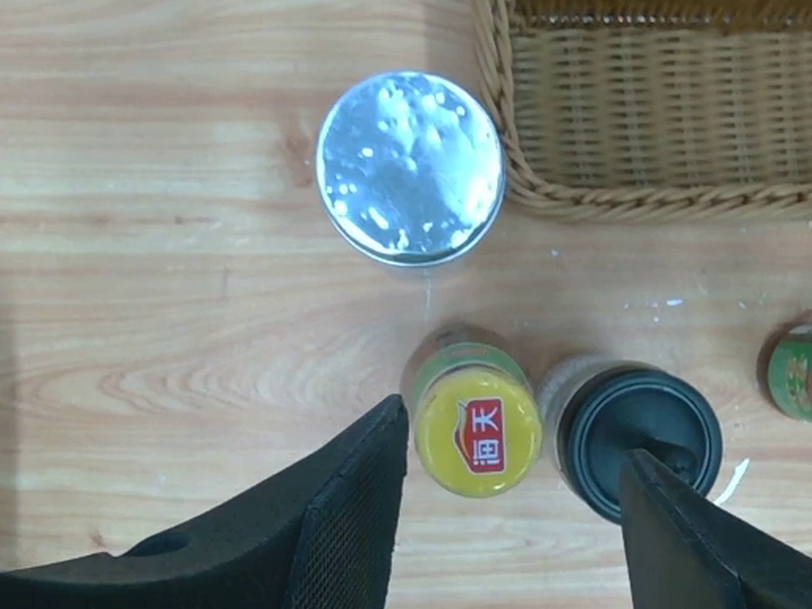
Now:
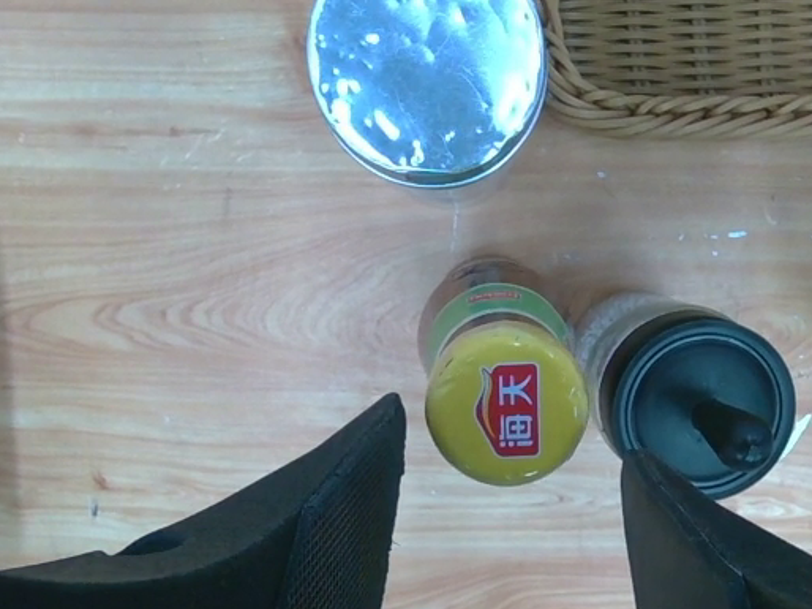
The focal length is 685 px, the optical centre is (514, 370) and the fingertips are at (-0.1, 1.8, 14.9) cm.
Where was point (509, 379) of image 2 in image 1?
[480, 411]
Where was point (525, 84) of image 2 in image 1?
[487, 186]
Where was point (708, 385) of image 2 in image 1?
[648, 425]
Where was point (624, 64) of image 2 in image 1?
[571, 161]
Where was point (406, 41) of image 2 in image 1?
[394, 154]
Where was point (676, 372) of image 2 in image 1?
[621, 415]
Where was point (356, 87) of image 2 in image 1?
[354, 189]
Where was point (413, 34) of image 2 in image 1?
[399, 148]
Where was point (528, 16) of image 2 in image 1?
[489, 135]
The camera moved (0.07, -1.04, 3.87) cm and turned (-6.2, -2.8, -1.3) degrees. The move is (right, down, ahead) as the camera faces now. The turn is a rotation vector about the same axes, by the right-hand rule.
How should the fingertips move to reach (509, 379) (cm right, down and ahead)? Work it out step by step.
Match in image 1: (480, 411)
Lens distortion: small
Corrected for the turn = (480, 411) rotated by (6.2, 2.8, 1.3) degrees = (513, 336)
Parallax in y = 336 - 379 = -43 px
Pixels from centre = 336 - 370 = -34 px
Depth = (focal length · move down - pixels from centre · move ahead) / parallax = (685 · (-1.04) - (-34) · 3.87) / (-43) = (-712.4 - (-131.58)) / (-43) = -580.82 / (-43) = 13.5 cm
Right of the camera = (x - centre x) · depth / focal length = (509 - 514) · 13.5 / 685 = -0.1 cm
Down from the camera = (y - centre y) · depth / focal length = (379 - 370) · 13.5 / 685 = 0.2 cm
Offset = (right, down, depth) - fingertips = (-0.1, 0.2, 13.5) - (-0.1, 1.8, 14.9) = (0.0, -1.6, -1.4) cm
Between the fingers? no
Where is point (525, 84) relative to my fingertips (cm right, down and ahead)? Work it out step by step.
Match in image 1: (487, 186)
Lens distortion: small
Corrected for the turn = (487, 186) rotated by (6.2, 2.8, 1.3) degrees = (525, 104)
Parallax in y = 104 - 84 = 20 px
Pixels from centre = 104 - 370 = -266 px
Depth = (focal length · move down - pixels from centre · move ahead) / parallax = (685 · (-1.04) - (-266) · 3.87) / 20 = (-712.4 - (-1029.42)) / 20 = 317.02 / 20 = 15.9 cm
Right of the camera = (x - centre x) · depth / focal length = (525 - 514) · 15.9 / 685 = 0.3 cm
Down from the camera = (y - centre y) · depth / focal length = (84 - 370) · 15.9 / 685 = -6.6 cm
Offset = (right, down, depth) - fingertips = (0.3, -6.6, 15.9) - (-0.1, 1.8, 14.9) = (0.4, -8.4, 1.0) cm
Between the fingers? no
